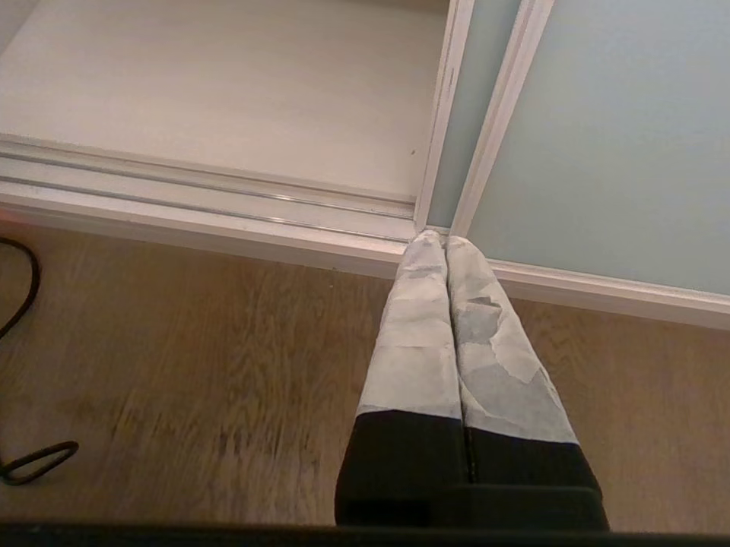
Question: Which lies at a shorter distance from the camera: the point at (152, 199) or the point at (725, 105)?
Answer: The point at (725, 105).

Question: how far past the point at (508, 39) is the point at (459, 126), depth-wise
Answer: ~10.4 centimeters.

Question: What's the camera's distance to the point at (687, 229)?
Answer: ~54.7 centimeters.

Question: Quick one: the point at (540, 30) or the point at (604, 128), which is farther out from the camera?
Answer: The point at (604, 128).

